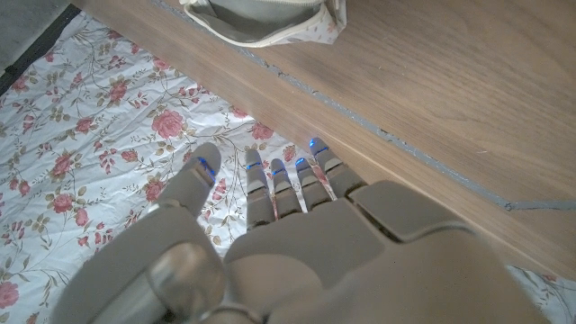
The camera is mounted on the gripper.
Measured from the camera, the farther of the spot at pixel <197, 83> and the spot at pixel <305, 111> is the spot at pixel <197, 83>.
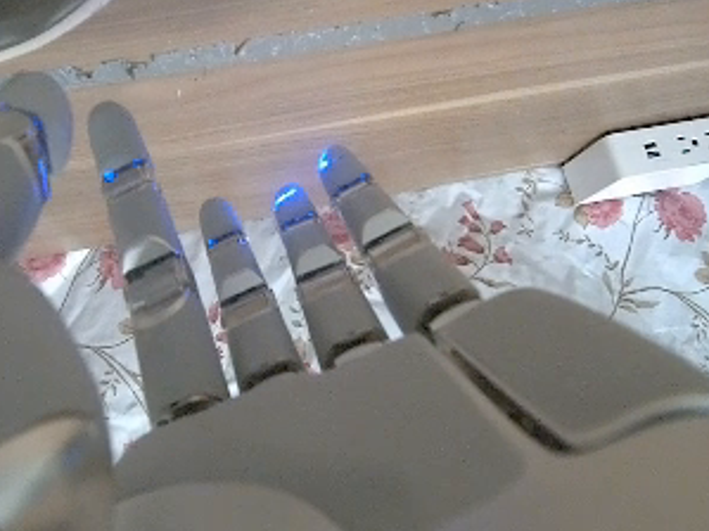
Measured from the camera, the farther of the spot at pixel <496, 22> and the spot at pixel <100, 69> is the spot at pixel <496, 22>.
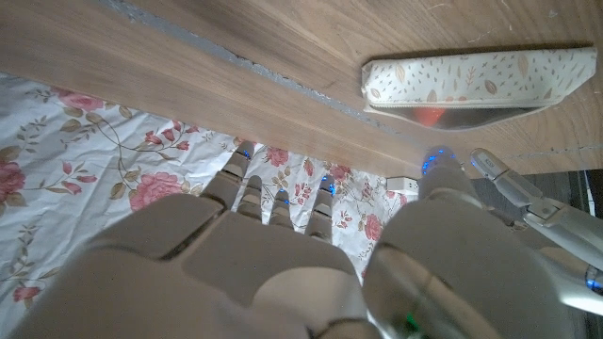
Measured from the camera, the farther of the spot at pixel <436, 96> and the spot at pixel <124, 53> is the spot at pixel <124, 53>.
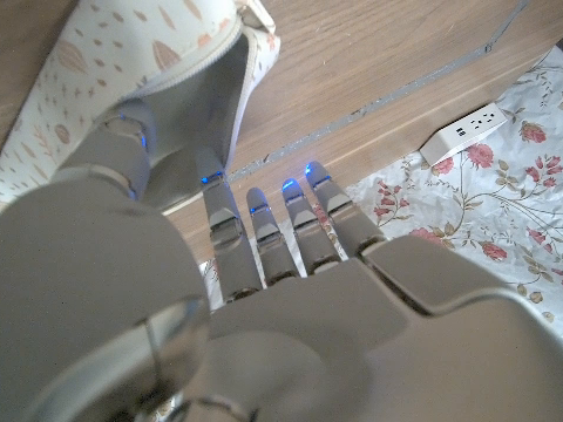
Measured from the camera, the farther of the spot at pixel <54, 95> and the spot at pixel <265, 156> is the spot at pixel <265, 156>.
